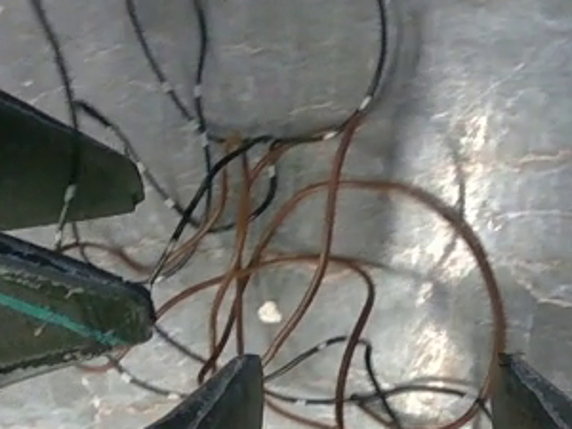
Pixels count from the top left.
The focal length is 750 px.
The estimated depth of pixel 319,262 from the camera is 19.5 cm.
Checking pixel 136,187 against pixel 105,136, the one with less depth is pixel 136,187.
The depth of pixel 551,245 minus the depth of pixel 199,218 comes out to -5.7 cm.
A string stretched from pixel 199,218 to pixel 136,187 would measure 3.4 cm.
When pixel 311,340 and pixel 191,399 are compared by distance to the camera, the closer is pixel 191,399.
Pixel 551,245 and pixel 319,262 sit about 6.1 cm from each other.
